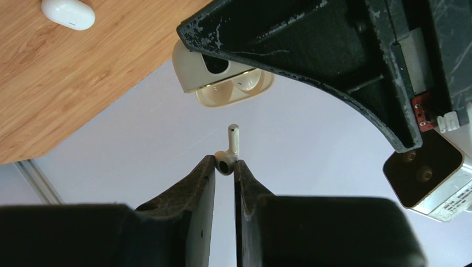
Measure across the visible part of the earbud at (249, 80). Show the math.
True size ≈ 1.5 cm
Edges: (236, 87), (260, 75)
Apparent size = √((260 − 236)² + (87 − 75)²) = 27 px
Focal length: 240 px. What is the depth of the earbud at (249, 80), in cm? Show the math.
Distance = focal length × true size ÷ apparent size = 240 × 1.5 ÷ 27 = 13.3 cm
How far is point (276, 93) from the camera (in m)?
0.654
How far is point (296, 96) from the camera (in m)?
0.651
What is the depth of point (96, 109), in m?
0.653
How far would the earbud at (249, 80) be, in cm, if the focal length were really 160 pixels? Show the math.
Distance = focal length × true size ÷ apparent size = 160 × 1.5 ÷ 27 = 8.9 cm
